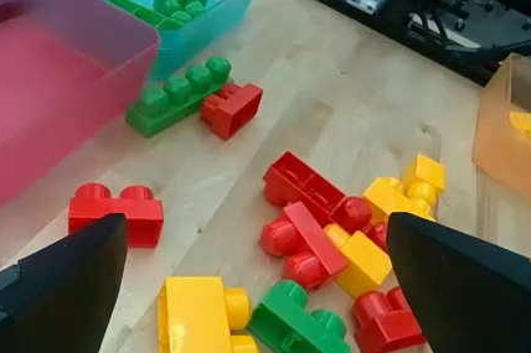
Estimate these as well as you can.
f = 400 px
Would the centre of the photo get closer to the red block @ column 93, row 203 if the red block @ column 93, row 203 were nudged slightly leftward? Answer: no
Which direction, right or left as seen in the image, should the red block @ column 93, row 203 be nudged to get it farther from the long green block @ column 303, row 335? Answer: left
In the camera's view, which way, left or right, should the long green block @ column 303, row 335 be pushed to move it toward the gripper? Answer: left
